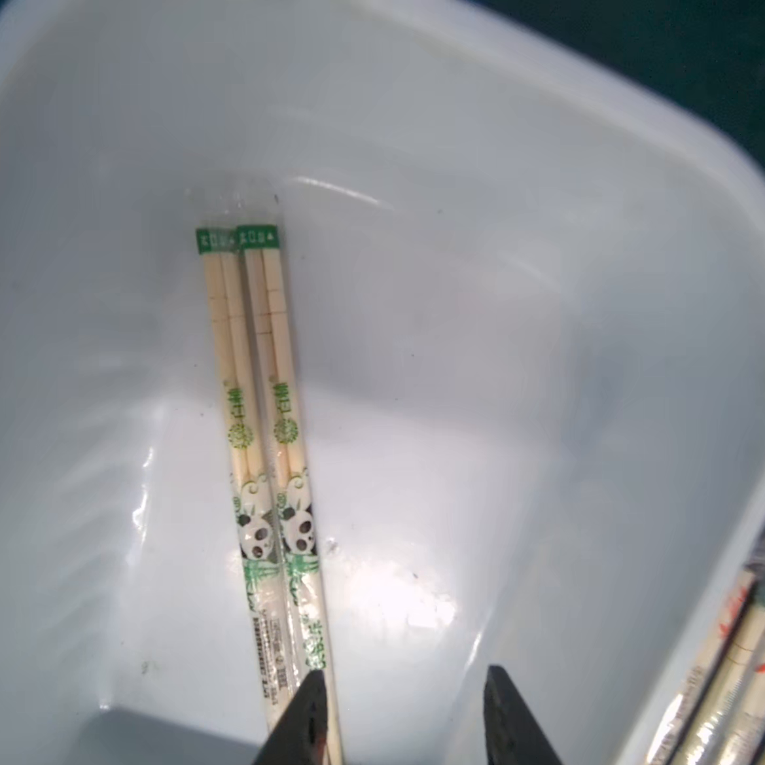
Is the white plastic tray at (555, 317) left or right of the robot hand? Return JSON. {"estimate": "right"}
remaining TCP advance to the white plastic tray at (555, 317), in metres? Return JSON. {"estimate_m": 0.078}
